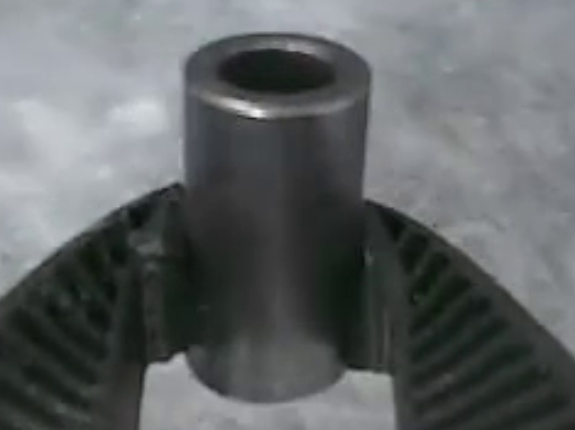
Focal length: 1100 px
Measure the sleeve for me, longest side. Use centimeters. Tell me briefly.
In real life, the sleeve is about 4.0 cm long.
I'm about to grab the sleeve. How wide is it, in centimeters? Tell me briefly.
The breadth of the sleeve is about 1.8 cm.
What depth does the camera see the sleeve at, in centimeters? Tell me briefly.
The depth of the sleeve is 10.9 cm.
